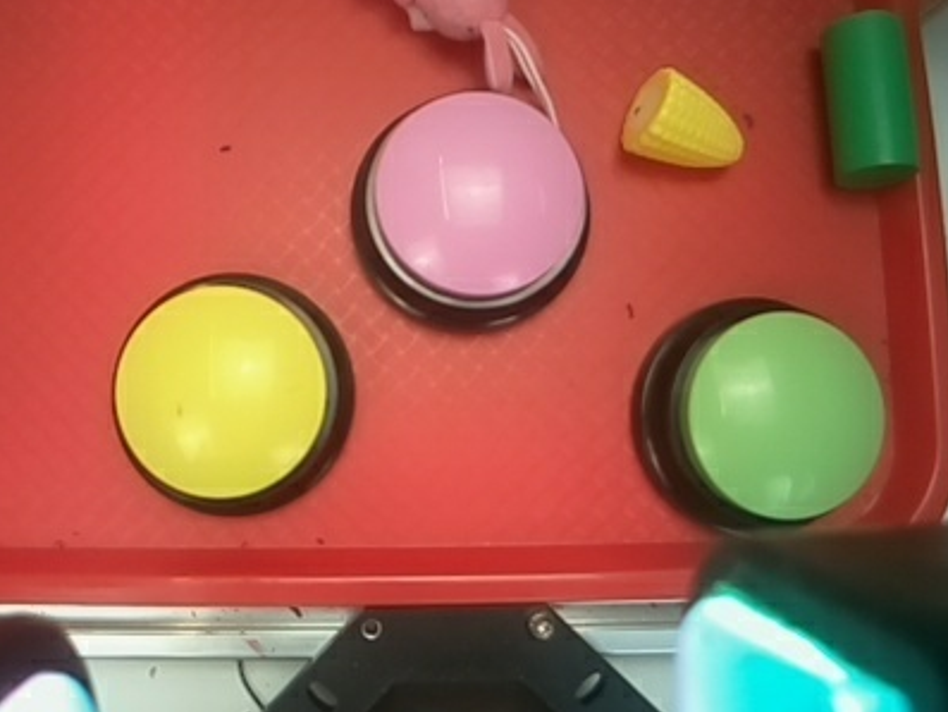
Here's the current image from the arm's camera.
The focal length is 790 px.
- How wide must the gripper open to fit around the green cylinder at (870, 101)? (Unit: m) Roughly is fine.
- 0.03 m
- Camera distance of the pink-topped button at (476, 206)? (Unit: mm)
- 258 mm
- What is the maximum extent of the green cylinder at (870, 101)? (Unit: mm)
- 65 mm
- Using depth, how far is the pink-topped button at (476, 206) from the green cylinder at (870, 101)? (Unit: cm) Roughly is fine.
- 16 cm
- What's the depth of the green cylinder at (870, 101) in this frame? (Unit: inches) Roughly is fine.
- 11 in
